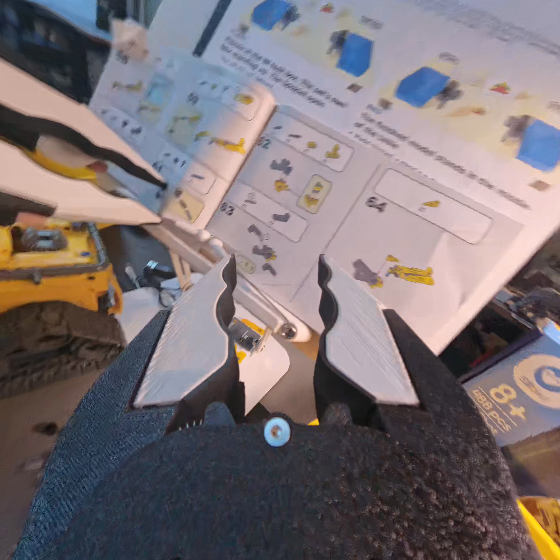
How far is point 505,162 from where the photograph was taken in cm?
14.5

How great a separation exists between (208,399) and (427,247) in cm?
15.5

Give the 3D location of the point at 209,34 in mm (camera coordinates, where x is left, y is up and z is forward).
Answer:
(59, 205, 197)

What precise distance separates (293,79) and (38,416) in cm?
34.9

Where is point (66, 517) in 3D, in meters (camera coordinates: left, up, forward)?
(0.039, -0.043, 0.043)

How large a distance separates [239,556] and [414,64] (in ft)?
0.803

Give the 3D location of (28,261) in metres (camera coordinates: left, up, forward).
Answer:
(0.193, 0.014, 0.181)

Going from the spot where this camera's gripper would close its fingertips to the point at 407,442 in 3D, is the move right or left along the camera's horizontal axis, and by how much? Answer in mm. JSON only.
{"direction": "right", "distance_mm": 29}

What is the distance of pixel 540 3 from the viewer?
0.144m

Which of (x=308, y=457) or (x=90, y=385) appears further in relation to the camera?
(x=90, y=385)

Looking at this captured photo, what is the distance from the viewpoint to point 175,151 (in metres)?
0.188

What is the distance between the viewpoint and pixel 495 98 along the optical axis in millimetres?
147

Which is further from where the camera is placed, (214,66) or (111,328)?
(111,328)

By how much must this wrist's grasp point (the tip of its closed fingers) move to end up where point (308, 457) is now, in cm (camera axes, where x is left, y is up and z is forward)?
(-0.6, -5.0, -10.5)

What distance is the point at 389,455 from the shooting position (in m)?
0.048

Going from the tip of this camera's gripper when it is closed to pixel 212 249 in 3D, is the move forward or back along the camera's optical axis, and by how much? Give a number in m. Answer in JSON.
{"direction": "forward", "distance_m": 0.037}

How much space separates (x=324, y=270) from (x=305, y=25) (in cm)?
19.5

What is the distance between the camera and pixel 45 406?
0.687 feet

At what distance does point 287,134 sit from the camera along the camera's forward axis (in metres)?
0.176

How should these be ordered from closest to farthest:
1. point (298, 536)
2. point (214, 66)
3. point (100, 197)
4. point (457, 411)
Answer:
1. point (298, 536)
2. point (457, 411)
3. point (100, 197)
4. point (214, 66)

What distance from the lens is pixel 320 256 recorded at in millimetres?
140

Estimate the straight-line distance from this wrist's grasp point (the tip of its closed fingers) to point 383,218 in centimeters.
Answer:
7.6

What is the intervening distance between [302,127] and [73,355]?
0.302 meters

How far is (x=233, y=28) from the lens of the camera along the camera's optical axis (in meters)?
0.191

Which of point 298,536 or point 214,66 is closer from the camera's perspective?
point 298,536

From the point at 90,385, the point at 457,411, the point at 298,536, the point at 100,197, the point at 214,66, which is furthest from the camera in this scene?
the point at 90,385

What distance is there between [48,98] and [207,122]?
0.091 metres
